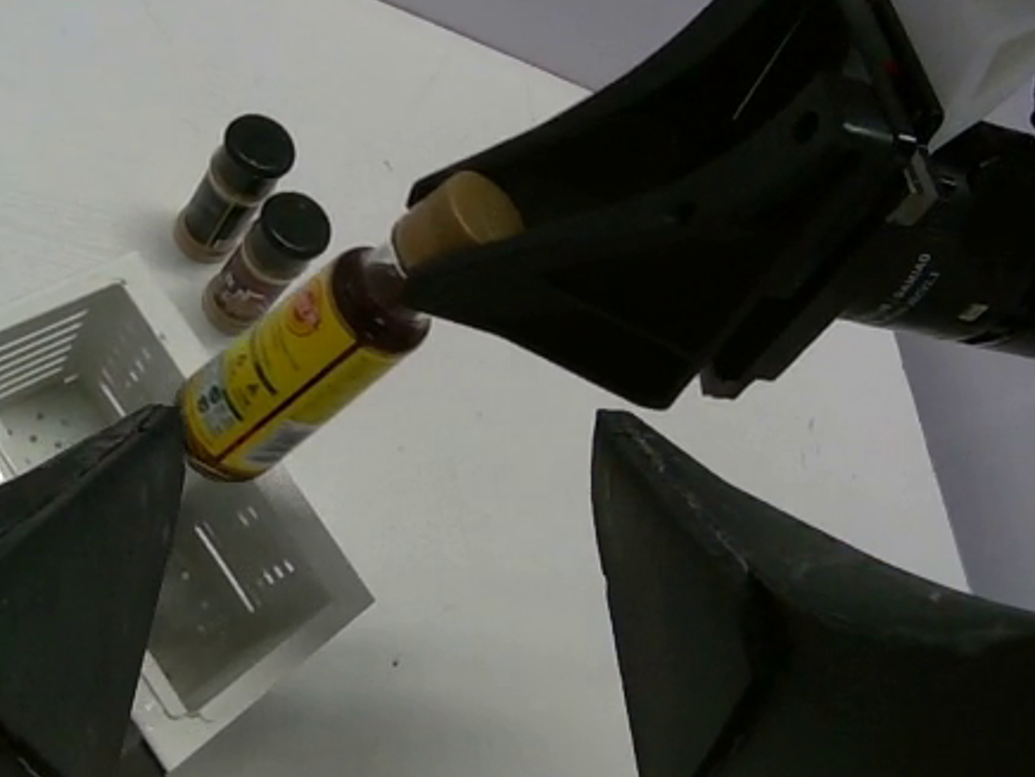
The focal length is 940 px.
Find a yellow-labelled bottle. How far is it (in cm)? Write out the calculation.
Location: (343, 329)
Endpoints: (309, 281), (385, 372)
Span in the image = √((385 - 309)² + (372 - 281)²) = 119 px
Real span ≈ 3.7 cm
Depth = focal length × real span / span in the image = 940 × 3.7 / 119 = 29.2 cm
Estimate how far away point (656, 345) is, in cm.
24.6
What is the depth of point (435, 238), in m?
0.25
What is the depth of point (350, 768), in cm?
49.3
